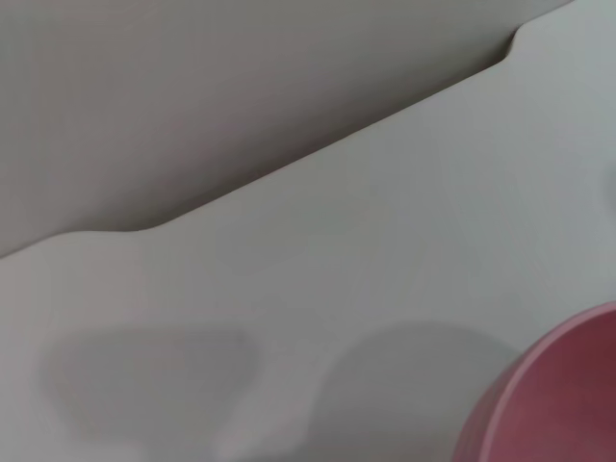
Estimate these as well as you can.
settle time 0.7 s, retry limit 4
Input: In this picture, how far from the camera is pixel (601, 295)? Answer in a sentence.
Output: I'd estimate 346 millimetres.
Input: Guess how far pixel (237, 329) is from the lens. Tell me briefly.
Output: Maybe 313 millimetres.
Input: What is the distance between the camera and the spot at (509, 47)? Answer in a sentence.
Output: The camera is 484 millimetres from the spot at (509, 47).
Input: For this image, determine the depth of pixel (543, 21). Tell me briefly.
Output: Looks like 492 millimetres.
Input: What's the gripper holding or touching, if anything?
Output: Nothing that can be clearly seen
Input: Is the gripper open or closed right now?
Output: You can't tell, since no gripper fingers are clearly visible in the photo.
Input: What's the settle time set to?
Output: The settle time is 0.7 s.
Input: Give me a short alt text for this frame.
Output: Rounded pink object on a pale surface
